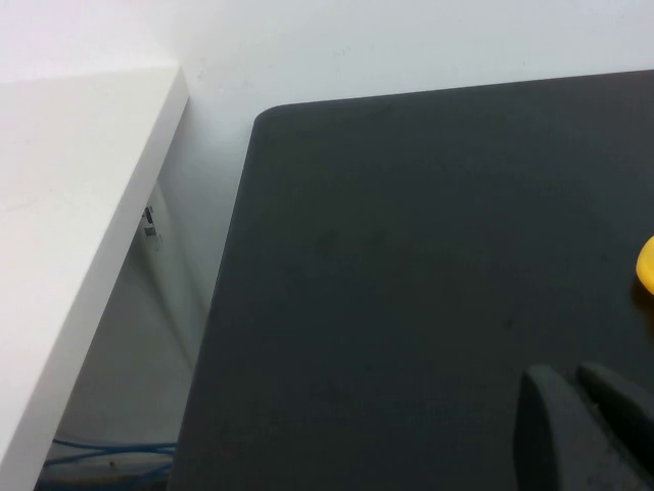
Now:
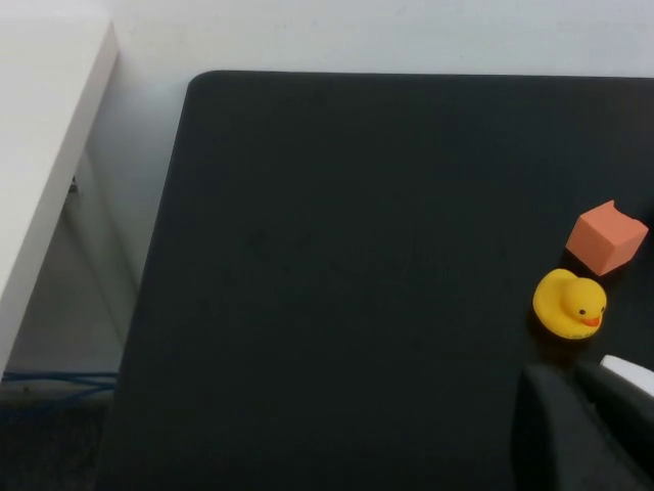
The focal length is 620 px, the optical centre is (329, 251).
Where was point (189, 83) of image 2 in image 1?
[255, 119]
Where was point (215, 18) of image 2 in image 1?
[276, 53]
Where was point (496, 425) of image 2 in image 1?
hidden
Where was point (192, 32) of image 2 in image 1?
[255, 69]
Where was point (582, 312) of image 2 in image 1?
out of view
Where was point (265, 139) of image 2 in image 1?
[331, 158]
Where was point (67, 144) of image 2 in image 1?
[142, 173]
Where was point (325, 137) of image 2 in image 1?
[391, 150]
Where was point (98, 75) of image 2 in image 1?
[170, 116]
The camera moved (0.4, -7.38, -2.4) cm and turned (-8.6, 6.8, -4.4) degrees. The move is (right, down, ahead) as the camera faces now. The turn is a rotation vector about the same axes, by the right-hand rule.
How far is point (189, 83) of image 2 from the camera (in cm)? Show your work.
Same point in image 1: (255, 119)
Lens distortion: small
Corrected for the turn = (255, 119) rotated by (8.6, -6.8, 4.4) degrees = (189, 5)
Parallax in y = 5 - 83 = -78 px
Pixels from centre = 5 - 251 = -246 px
Depth = (focal length * move down - pixels from centre * move ahead) / parallax = (620 * (-7.38) - (-246) * (-2.4)) / (-78) = (-4575.6 - 590.4) / (-78) = -5166 / (-78) = 66.2 cm
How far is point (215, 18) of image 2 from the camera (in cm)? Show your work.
Same point in image 1: (276, 53)
Lens distortion: small
Corrected for the turn = (276, 53) rotated by (8.6, -6.8, 4.4) degrees = (215, -67)
Parallax in y = -67 - 18 = -85 px
Pixels from centre = -67 - 251 = -318 px
Depth = (focal length * move down - pixels from centre * move ahead) / parallax = (620 * (-7.38) - (-318) * (-2.4)) / (-85) = (-4575.6 - 763.2) / (-85) = -5338.8 / (-85) = 62.8 cm
